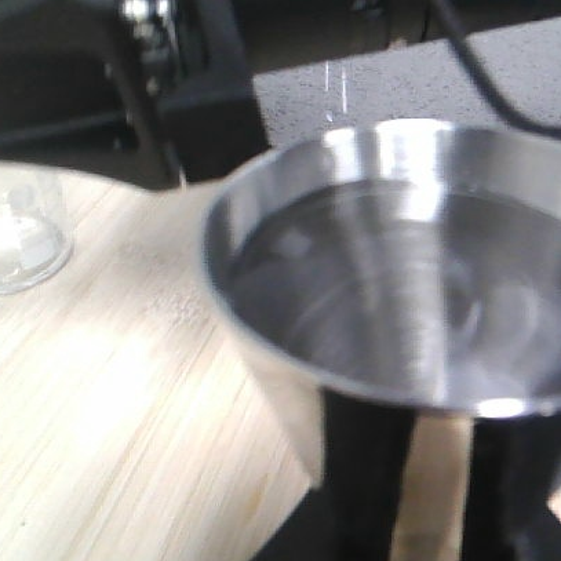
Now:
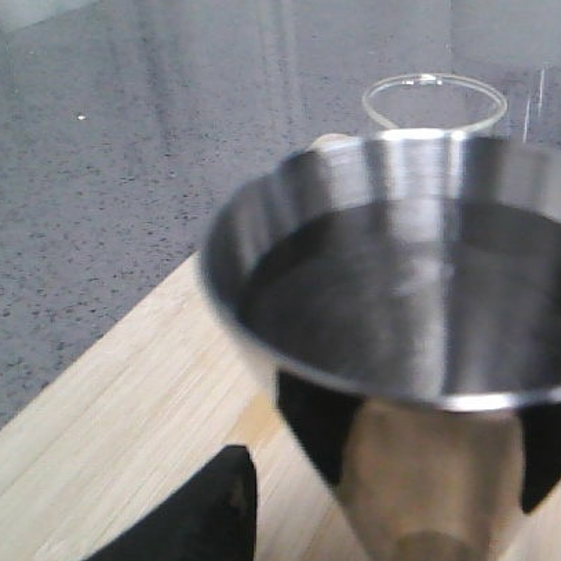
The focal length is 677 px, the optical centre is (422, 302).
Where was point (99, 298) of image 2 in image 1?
out of view
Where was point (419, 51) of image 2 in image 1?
out of view
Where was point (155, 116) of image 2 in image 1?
out of view
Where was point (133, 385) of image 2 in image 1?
out of view
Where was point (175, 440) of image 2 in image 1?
out of view
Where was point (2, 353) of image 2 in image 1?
out of view
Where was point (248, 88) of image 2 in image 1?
out of view
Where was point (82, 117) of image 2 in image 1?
out of view
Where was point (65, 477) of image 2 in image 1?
out of view
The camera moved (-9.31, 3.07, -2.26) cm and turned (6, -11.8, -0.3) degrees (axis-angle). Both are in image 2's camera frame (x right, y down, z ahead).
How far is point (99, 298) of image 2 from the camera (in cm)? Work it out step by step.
Same point in image 1: out of view, so can't triangulate
Depth by eye: about 27.0 cm
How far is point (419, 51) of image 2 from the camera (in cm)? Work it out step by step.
Same point in image 1: out of view, so can't triangulate
Depth by eye: about 52.1 cm
